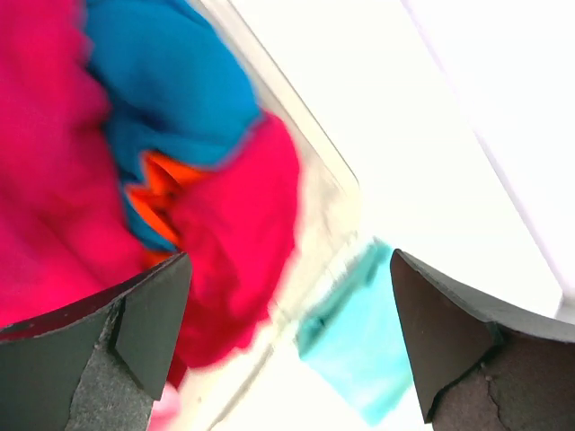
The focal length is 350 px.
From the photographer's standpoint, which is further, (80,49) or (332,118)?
(332,118)

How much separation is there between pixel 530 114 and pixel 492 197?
183 mm

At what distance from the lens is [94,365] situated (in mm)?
78

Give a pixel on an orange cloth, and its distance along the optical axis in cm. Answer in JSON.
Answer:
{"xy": [162, 193], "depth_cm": 23.6}

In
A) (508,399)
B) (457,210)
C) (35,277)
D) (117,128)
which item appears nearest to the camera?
(508,399)

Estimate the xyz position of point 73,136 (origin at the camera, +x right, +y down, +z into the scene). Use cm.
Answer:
(-12.8, -4.7, 20.4)

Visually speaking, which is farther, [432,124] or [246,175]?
[432,124]

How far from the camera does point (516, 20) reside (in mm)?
390

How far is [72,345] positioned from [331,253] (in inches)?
15.18

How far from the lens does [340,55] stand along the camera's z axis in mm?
407

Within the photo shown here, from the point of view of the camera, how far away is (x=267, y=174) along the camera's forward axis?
0.237m

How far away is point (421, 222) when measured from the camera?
1.743ft

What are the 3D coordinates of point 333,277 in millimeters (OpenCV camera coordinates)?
(53, 78, 453)

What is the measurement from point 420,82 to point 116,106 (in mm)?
407

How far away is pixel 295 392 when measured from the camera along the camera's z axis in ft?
1.467

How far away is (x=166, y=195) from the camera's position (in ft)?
0.784

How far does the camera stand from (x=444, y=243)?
0.571 metres

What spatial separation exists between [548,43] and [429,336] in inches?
17.39
